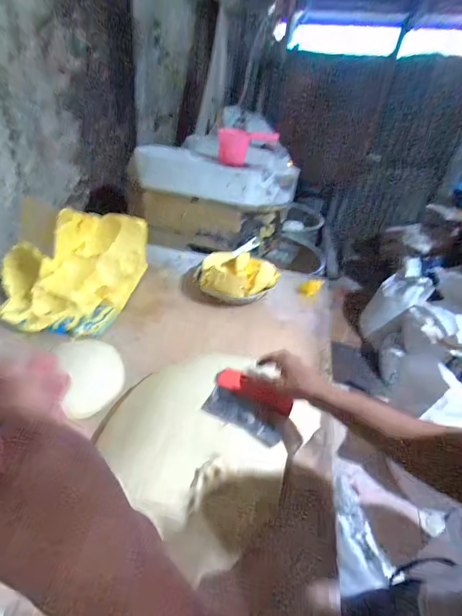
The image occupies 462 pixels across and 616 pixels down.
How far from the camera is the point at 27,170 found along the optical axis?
1186mm

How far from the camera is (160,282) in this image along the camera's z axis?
1020mm

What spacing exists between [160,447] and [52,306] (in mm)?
456

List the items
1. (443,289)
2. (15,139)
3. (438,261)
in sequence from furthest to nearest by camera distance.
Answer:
(438,261) → (443,289) → (15,139)

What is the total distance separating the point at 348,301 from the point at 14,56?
2.281 meters

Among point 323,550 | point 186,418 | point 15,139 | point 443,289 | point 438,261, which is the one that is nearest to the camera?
point 323,550

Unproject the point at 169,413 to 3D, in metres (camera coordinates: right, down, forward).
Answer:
(-0.129, 0.219, 0.639)

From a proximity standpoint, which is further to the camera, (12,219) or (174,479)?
(12,219)

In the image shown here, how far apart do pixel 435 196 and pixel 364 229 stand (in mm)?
441

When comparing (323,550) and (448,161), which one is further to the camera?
(448,161)

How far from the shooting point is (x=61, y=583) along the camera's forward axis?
0.398 m

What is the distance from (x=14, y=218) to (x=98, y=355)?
941 mm

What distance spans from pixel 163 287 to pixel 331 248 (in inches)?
58.56

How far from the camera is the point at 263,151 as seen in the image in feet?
5.269

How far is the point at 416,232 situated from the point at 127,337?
79.10 inches

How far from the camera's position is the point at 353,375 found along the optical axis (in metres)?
1.768

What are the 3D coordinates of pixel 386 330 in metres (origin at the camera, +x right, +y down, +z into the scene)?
(0.967, 0.137, 1.912)

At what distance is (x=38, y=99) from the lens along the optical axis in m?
1.207

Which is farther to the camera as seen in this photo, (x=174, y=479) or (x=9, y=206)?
(x=9, y=206)

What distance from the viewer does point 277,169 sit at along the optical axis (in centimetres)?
161.8

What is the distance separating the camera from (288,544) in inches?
17.54

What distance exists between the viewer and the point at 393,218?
206.5 cm

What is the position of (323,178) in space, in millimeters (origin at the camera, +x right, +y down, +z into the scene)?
(545, -765, 1816)
